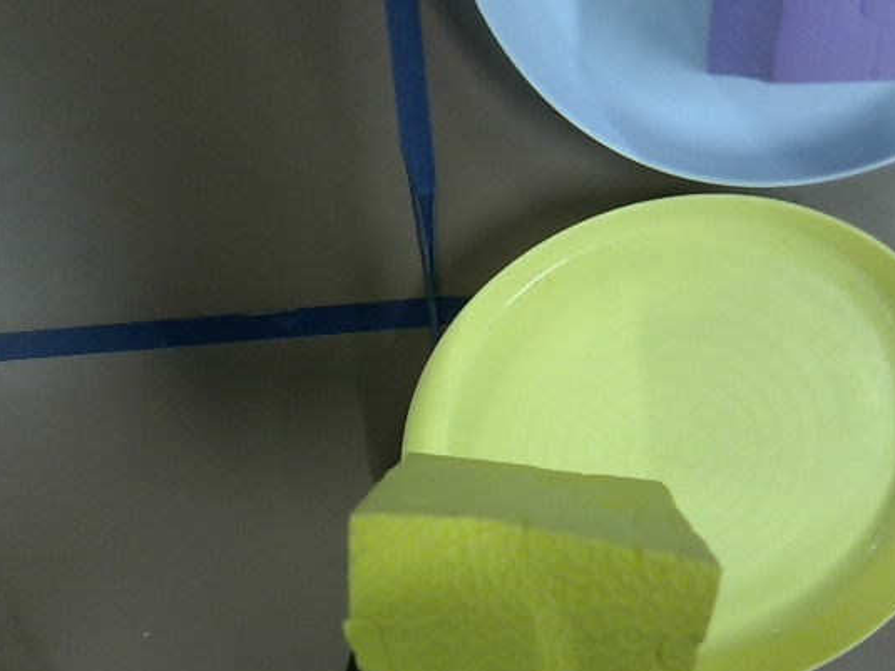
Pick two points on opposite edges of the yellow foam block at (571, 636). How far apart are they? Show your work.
Actual size ~ 5.5 cm
Endpoints: (347, 625), (698, 643)
Size in the image = sqrt((698 - 347)**2 + (643 - 625)**2) = 351 px
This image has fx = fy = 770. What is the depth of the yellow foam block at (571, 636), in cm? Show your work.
Distance from the camera = focal length * actual size / size in the image = 770 * 5.5 / 351 = 12.1 cm
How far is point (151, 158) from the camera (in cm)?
25.6
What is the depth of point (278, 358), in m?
0.277
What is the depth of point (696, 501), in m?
0.281
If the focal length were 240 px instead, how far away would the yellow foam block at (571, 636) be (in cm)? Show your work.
Distance from the camera = focal length * actual size / size in the image = 240 * 5.5 / 351 = 3.8 cm
